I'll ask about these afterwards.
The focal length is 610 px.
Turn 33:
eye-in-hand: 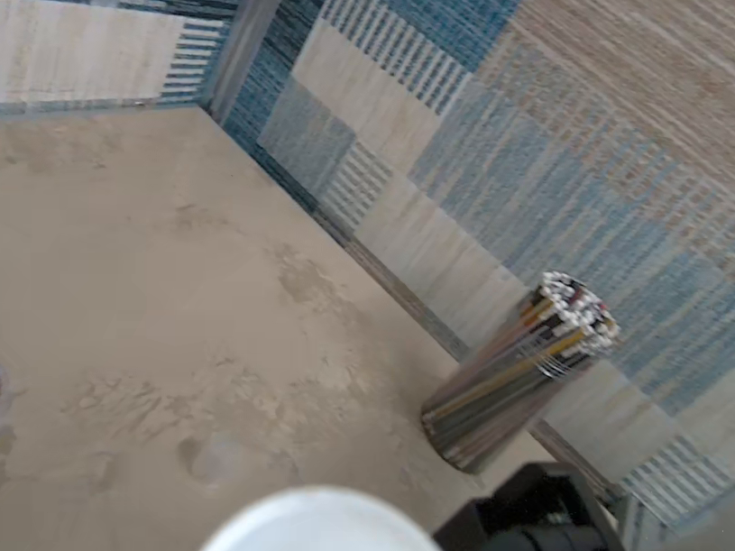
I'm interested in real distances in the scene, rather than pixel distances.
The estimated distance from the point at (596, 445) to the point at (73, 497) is 60.0 centimeters.
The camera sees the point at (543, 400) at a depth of 56.1 centimeters.
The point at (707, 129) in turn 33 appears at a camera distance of 62.1 centimeters.
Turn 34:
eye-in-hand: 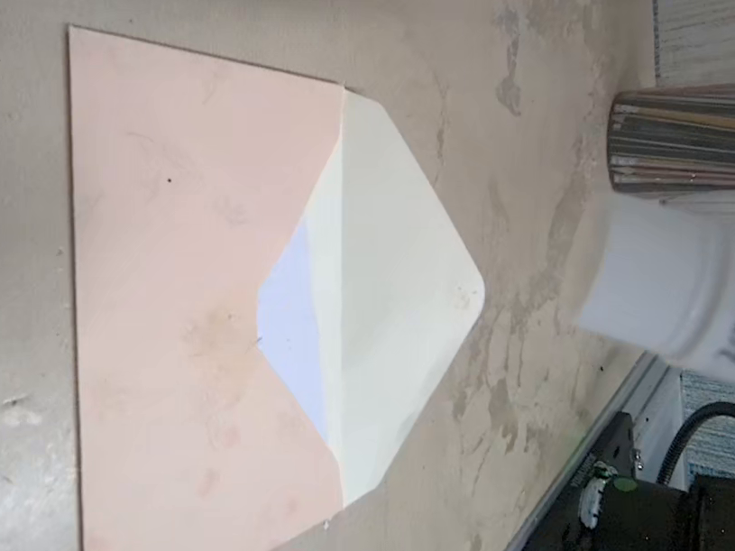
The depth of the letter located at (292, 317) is 22.3 centimeters.
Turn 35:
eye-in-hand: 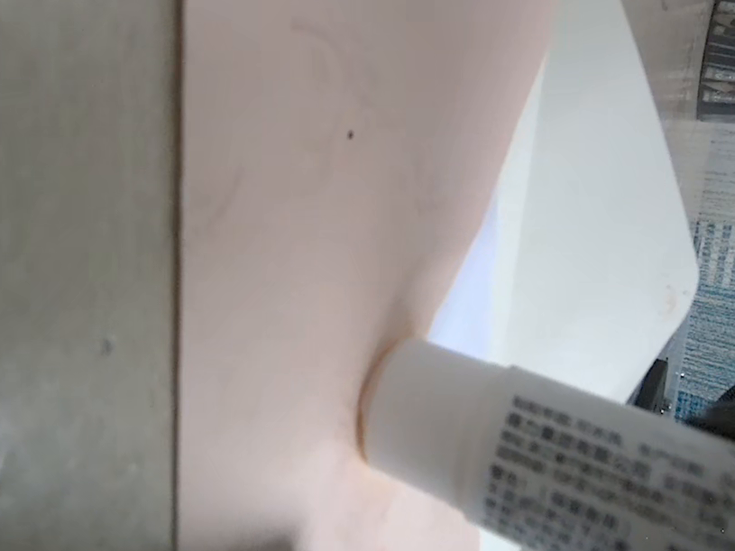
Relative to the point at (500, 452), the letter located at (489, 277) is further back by 4.4 centimeters.
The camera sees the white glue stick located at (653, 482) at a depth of 8.5 centimeters.
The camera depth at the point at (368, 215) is 9.3 centimeters.
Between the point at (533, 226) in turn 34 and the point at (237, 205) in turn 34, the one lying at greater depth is the point at (533, 226) in turn 34.
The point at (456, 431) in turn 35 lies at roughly 9.5 centimeters from the camera.
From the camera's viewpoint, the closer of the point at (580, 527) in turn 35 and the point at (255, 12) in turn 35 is the point at (255, 12) in turn 35.
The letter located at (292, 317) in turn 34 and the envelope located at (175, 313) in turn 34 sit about 5.1 centimeters from each other.
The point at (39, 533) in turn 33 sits 34.7 centimeters from the camera.
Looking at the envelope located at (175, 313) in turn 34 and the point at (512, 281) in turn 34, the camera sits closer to the envelope located at (175, 313) in turn 34.
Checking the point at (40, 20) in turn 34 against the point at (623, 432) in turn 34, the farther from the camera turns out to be the point at (623, 432) in turn 34.
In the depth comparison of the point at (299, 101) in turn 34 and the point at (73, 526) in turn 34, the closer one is the point at (73, 526) in turn 34.
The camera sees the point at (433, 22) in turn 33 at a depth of 71.7 centimeters.
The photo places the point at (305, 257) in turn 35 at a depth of 8.2 centimeters.
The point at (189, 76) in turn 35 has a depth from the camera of 6.1 centimeters.
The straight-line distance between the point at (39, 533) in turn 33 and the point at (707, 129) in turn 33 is 65.3 centimeters.
